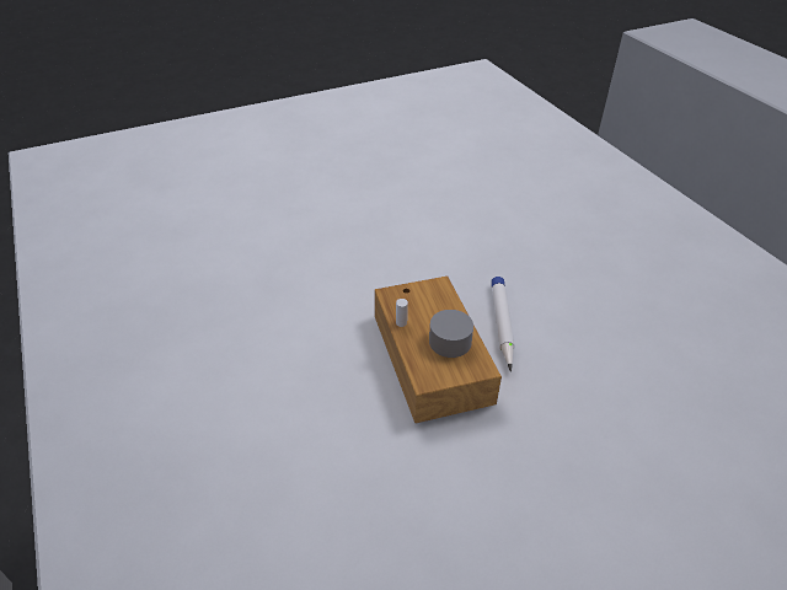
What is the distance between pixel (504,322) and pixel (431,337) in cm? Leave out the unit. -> 7
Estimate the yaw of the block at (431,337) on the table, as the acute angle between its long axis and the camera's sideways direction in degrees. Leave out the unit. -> 74
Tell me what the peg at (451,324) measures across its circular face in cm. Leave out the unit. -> 3
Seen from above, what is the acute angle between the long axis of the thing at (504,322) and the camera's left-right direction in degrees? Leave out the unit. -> 89
